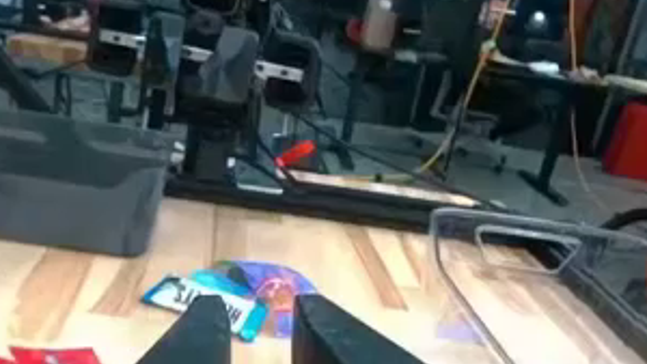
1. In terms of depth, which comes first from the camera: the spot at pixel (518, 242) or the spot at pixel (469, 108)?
spot at pixel (518, 242)
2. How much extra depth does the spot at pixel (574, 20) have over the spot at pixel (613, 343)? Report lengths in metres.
4.22
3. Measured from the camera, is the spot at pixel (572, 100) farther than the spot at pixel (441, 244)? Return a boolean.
True
